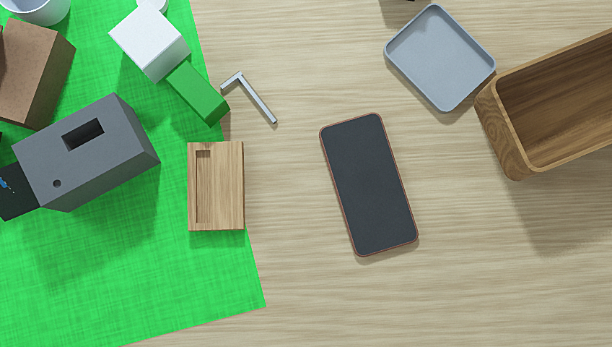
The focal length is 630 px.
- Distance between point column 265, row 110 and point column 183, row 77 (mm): 90
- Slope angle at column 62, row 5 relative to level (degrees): 83
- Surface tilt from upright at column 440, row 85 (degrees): 90
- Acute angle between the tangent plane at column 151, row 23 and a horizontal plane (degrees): 0
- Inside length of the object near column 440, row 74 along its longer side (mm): 96
